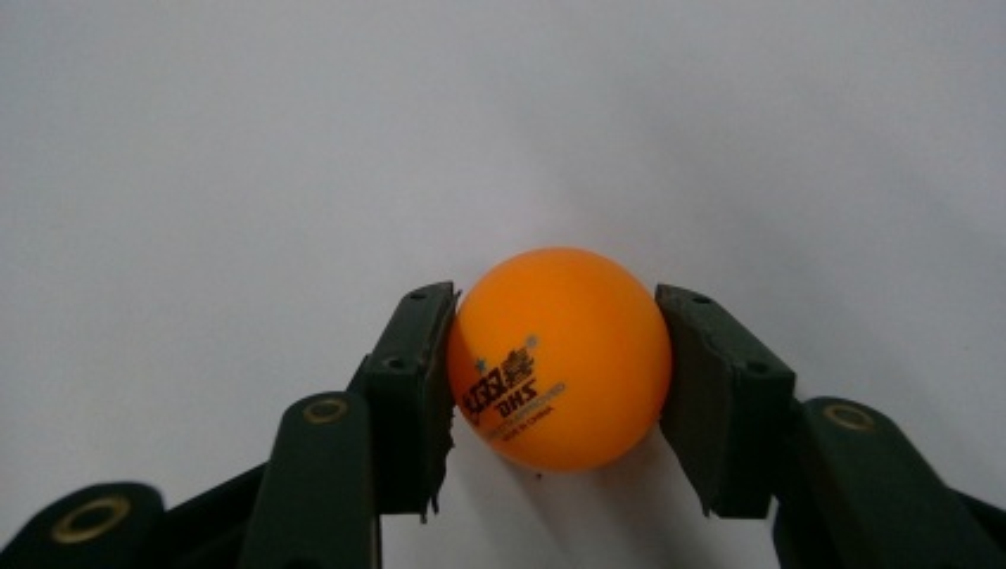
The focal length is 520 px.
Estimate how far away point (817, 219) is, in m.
0.12
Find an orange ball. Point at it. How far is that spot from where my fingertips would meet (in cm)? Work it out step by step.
Where the fingertips would meet: pixel (543, 314), depth ≈ 11.2 cm
Orange ball: pixel (561, 342), depth ≈ 6.8 cm
Forward = object depth - fingertip depth = 6.8 - 11.2 = -4.4 cm
Right of the fingertips ≈ -0.1 cm
Down from the fingertips ≈ 0.1 cm
Distance = √(forward² + right² + down²) = √((-4.4)² + (-0.1)² + 0.1²) = 4.4 cm
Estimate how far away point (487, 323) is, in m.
0.07
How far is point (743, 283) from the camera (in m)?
0.12
